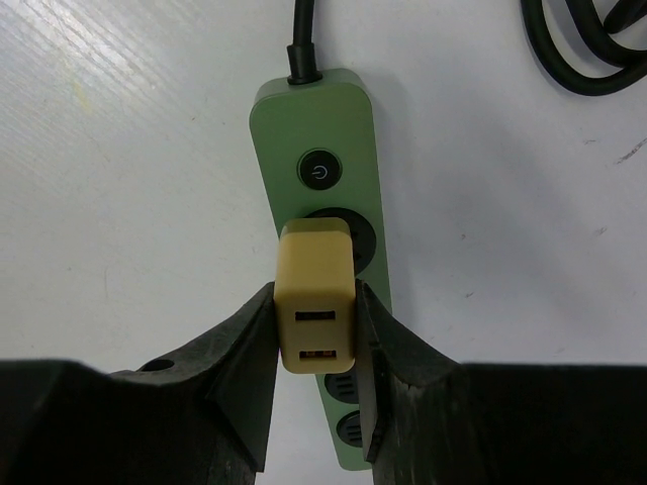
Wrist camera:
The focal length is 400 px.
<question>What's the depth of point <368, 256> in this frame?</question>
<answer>6.6 inches</answer>
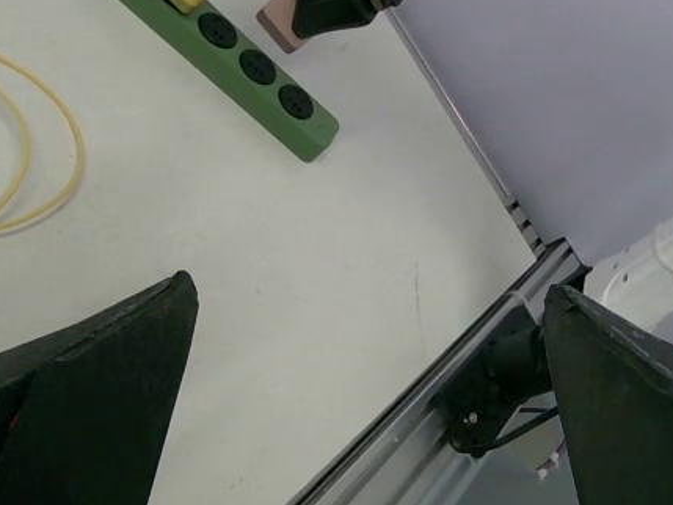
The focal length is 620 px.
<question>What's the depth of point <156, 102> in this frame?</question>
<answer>19.6 inches</answer>
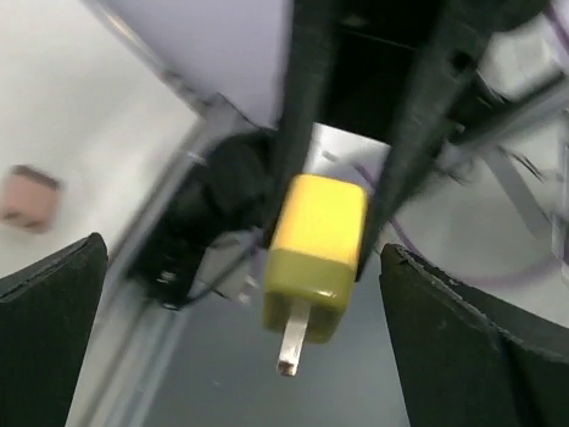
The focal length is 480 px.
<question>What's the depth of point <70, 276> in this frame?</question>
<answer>4.7 inches</answer>
